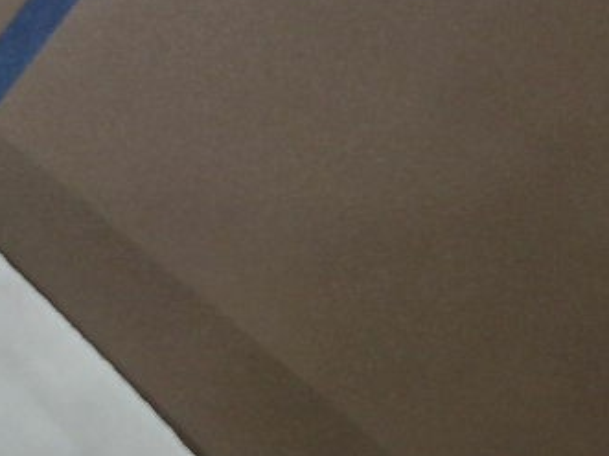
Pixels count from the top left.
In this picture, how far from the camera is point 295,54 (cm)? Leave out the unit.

17.6

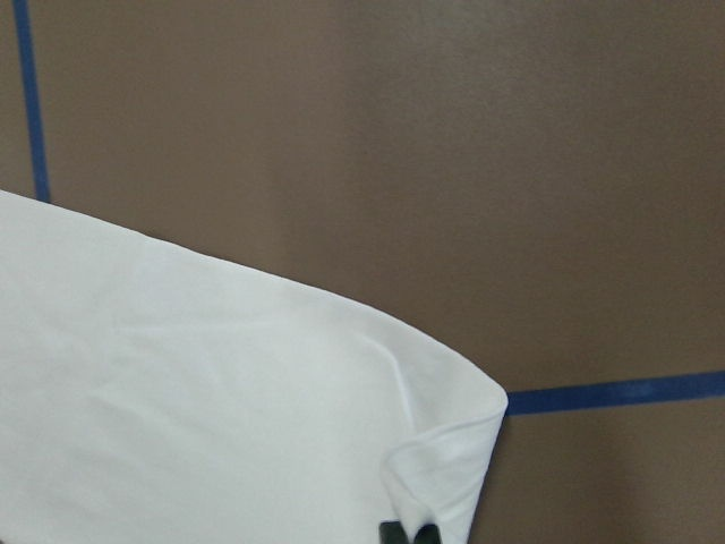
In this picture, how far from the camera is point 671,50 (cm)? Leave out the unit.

20.5

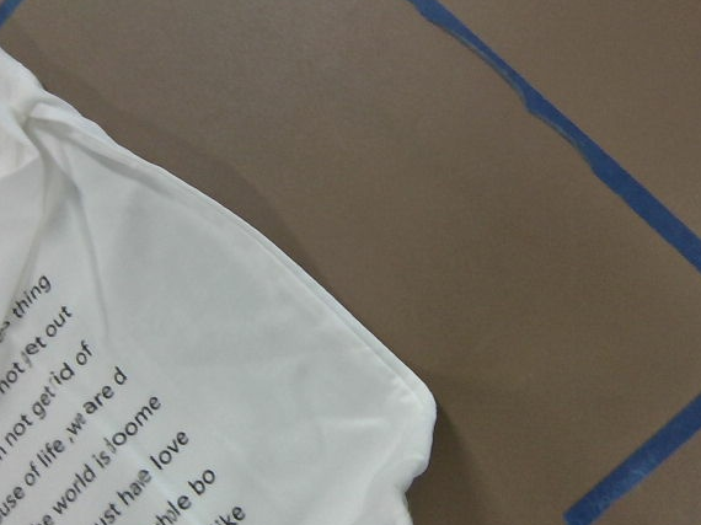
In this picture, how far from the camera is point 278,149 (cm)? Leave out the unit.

28.8

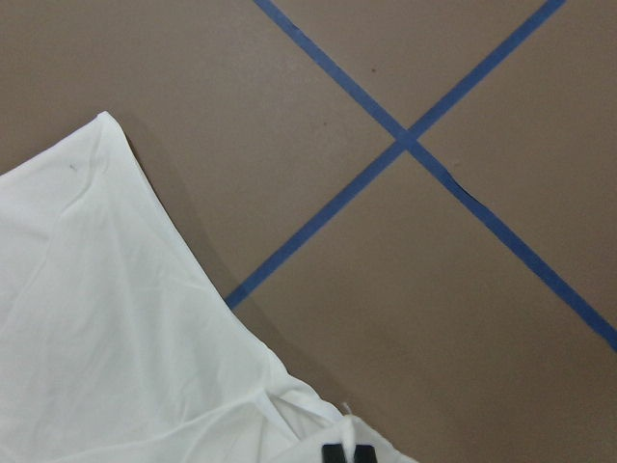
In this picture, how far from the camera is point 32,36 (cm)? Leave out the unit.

40.0

